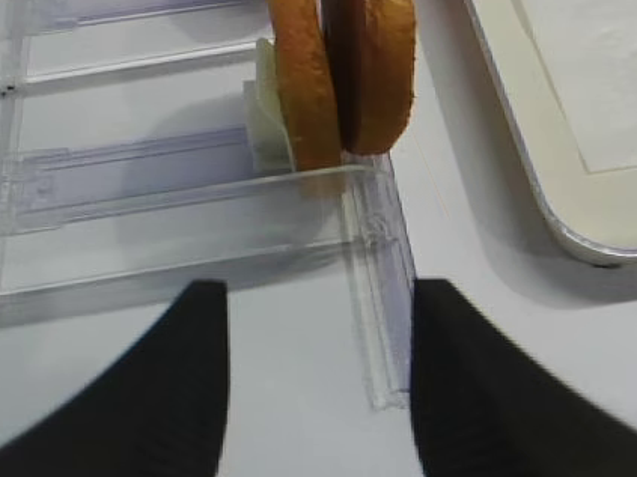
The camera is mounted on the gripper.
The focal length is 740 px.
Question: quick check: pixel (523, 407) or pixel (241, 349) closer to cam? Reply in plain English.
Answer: Comparing how far pixel (523, 407) and pixel (241, 349) are from the camera, the nearer is pixel (523, 407).

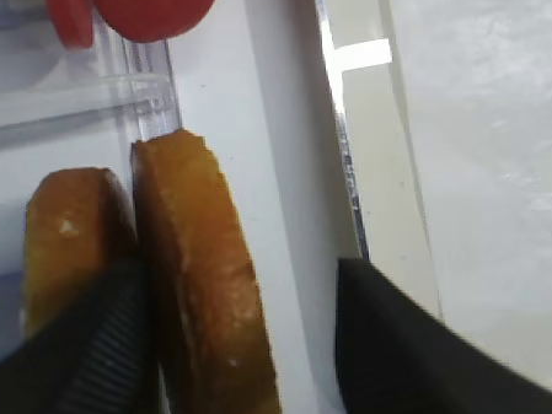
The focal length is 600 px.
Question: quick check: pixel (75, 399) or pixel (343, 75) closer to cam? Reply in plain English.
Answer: Comparing how far pixel (75, 399) and pixel (343, 75) are from the camera, the nearer is pixel (75, 399).

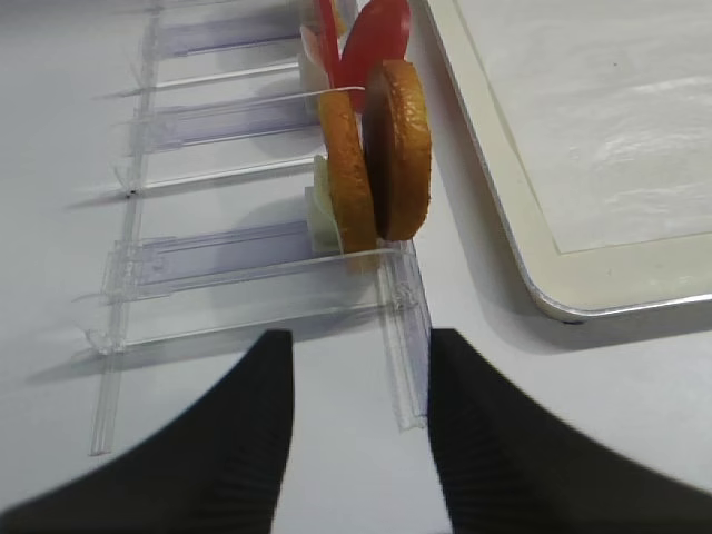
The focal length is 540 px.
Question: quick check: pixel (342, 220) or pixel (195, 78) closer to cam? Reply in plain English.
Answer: Comparing how far pixel (342, 220) and pixel (195, 78) are from the camera, the nearer is pixel (342, 220).

